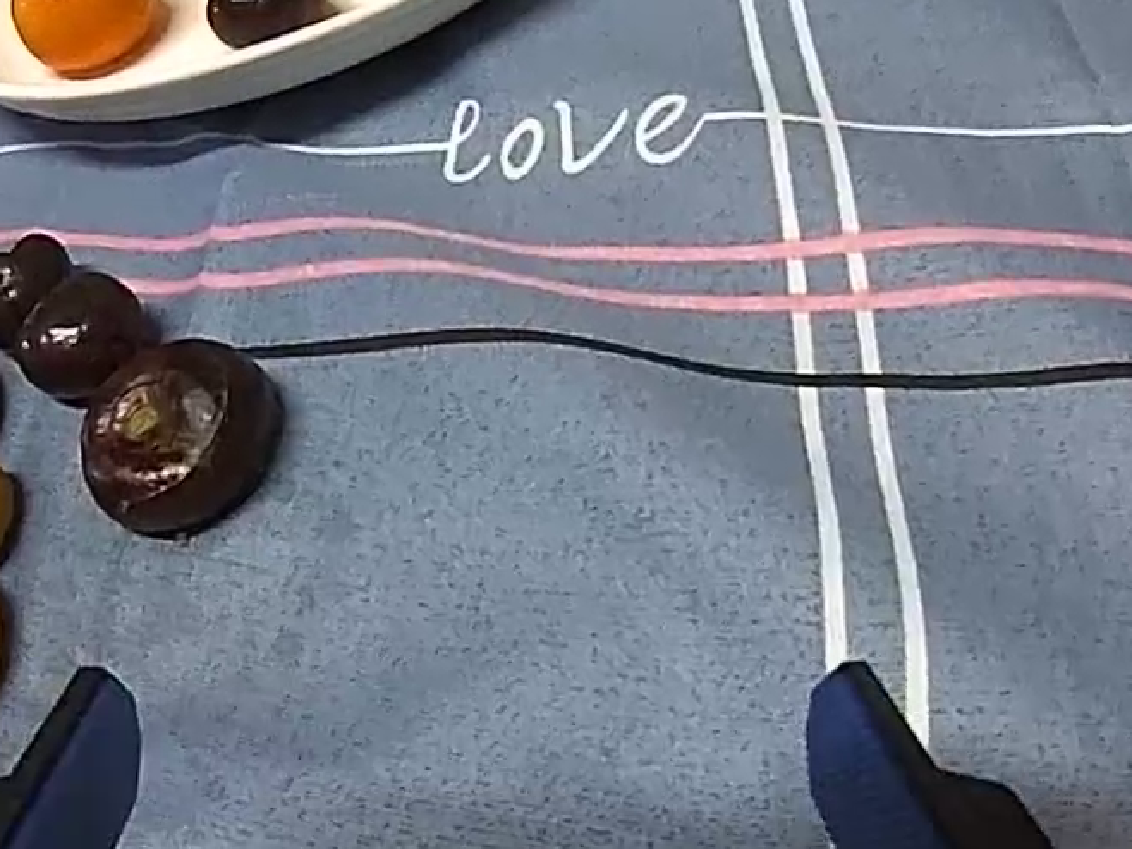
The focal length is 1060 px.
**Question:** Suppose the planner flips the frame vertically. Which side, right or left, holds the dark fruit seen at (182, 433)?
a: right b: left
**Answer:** b

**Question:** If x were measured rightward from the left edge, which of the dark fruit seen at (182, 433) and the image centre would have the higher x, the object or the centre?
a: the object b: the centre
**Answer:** b

